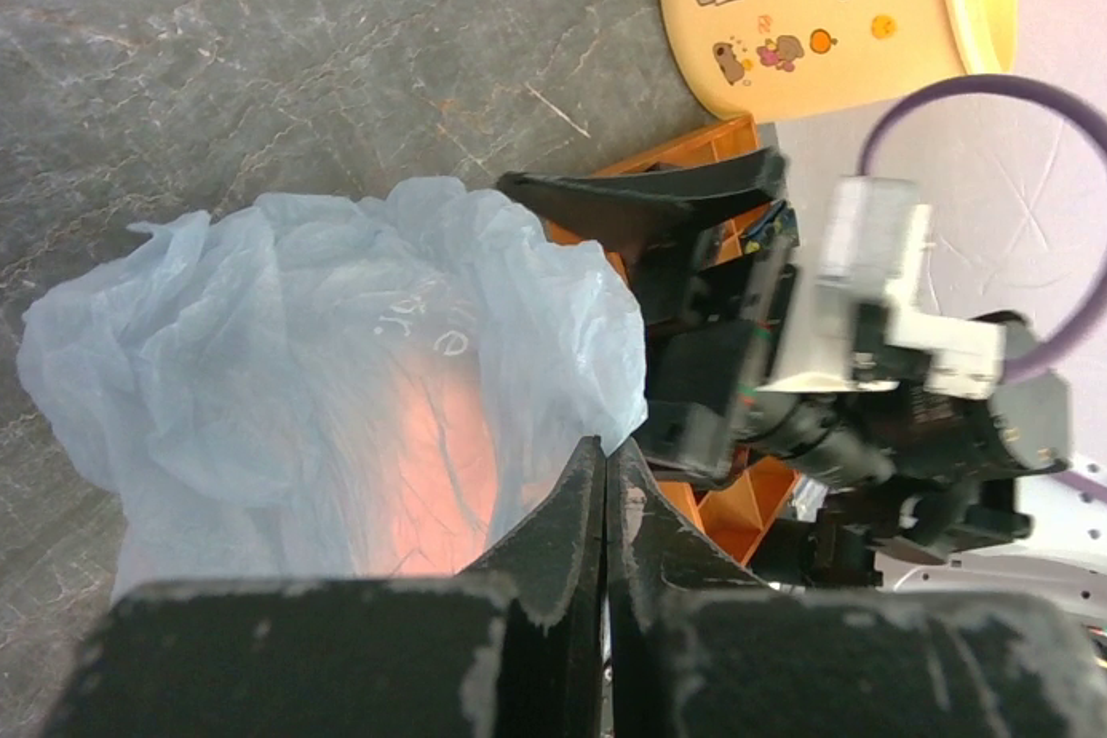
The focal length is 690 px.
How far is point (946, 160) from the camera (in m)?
0.739
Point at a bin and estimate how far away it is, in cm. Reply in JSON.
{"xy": [799, 43], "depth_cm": 54.5}
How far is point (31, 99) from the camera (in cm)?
25.8
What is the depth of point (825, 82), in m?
0.568
